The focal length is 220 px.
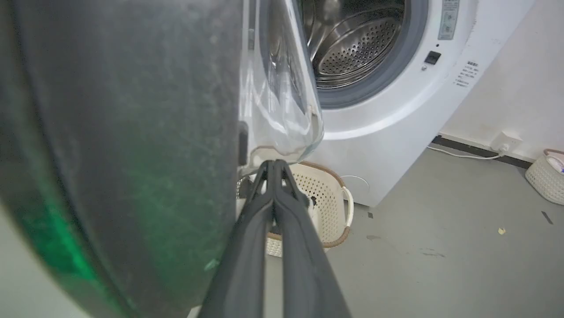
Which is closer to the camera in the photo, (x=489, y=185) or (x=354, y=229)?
(x=354, y=229)

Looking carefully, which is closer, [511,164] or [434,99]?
[434,99]

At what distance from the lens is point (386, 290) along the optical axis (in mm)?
541

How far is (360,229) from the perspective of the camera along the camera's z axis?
26.05 inches

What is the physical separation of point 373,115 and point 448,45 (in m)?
0.19

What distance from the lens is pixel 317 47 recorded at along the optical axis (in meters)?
0.78

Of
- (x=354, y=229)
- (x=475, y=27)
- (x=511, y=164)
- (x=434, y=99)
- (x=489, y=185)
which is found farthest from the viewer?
(x=511, y=164)

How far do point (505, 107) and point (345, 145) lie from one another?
36.24 inches

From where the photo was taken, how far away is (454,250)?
654mm

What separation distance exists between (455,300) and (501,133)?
0.88m

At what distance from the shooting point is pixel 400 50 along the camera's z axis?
0.41 meters

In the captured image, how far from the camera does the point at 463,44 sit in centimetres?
37.0

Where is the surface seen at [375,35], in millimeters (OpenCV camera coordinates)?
(322, -399, 712)

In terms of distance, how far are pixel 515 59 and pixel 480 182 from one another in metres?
0.52

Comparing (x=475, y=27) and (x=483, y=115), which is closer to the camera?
(x=475, y=27)

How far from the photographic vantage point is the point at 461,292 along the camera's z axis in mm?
561

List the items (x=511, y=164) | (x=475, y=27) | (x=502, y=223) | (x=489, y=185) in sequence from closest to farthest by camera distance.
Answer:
(x=475, y=27), (x=502, y=223), (x=489, y=185), (x=511, y=164)

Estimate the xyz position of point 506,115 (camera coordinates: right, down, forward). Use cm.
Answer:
(102.9, -17.5, 92.1)

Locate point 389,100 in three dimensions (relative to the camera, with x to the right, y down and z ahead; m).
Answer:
(0.243, -0.120, 0.473)

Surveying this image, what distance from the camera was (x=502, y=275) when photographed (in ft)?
2.01

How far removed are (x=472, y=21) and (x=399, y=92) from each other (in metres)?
0.16

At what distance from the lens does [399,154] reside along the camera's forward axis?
536 millimetres

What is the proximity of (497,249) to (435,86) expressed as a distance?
667 millimetres
